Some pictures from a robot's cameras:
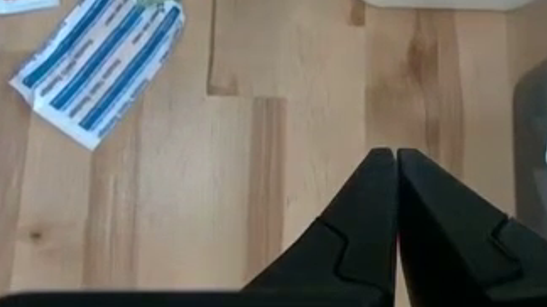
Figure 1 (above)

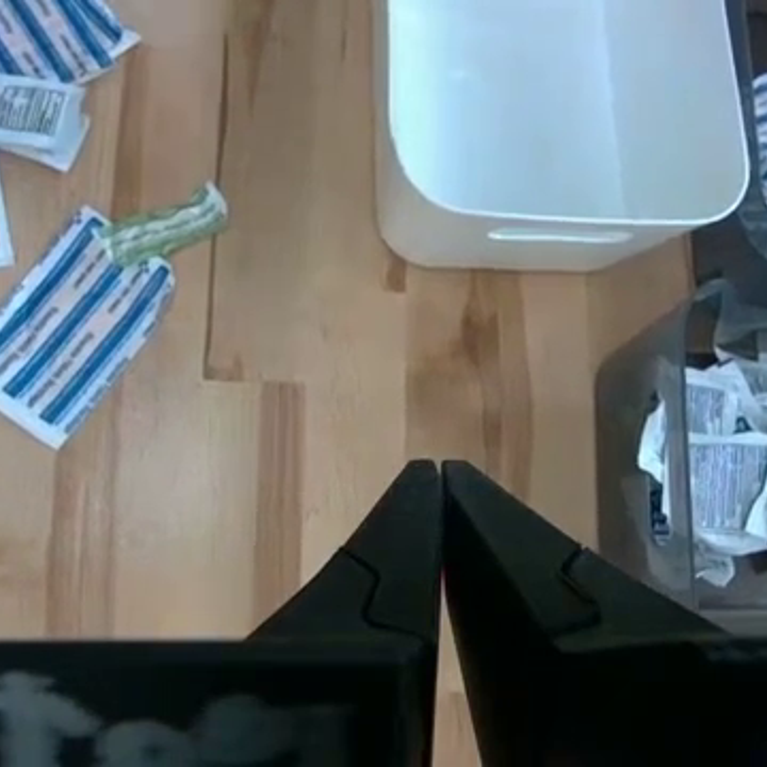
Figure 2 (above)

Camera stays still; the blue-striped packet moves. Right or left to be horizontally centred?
right

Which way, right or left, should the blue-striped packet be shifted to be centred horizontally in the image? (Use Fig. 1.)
right

